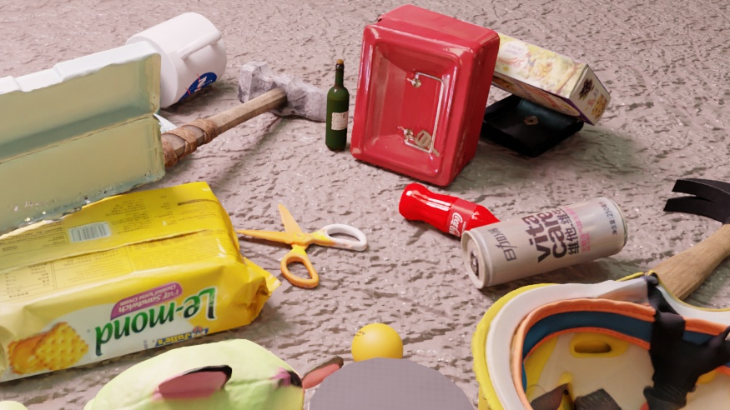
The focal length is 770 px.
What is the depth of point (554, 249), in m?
0.653
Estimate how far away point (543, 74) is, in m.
0.822
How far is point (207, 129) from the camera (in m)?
0.791
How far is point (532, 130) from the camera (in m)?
0.881
